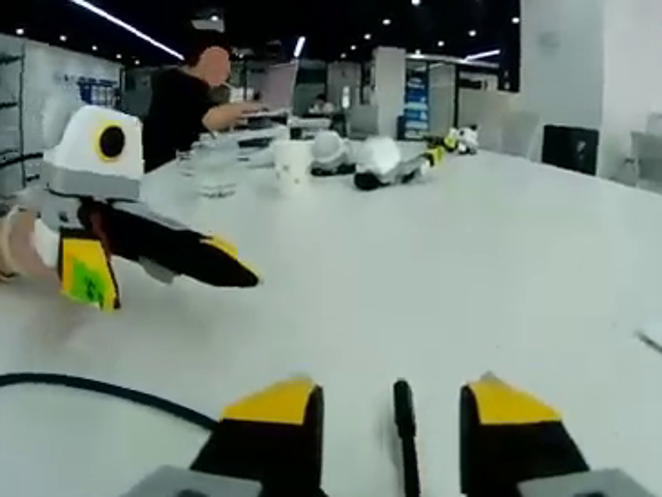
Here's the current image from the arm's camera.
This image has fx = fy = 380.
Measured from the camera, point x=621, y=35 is 182.6 cm away.
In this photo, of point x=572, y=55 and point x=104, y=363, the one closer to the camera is point x=104, y=363.
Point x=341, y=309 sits 28.4 cm from the camera.
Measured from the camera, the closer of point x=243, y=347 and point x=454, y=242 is point x=243, y=347.
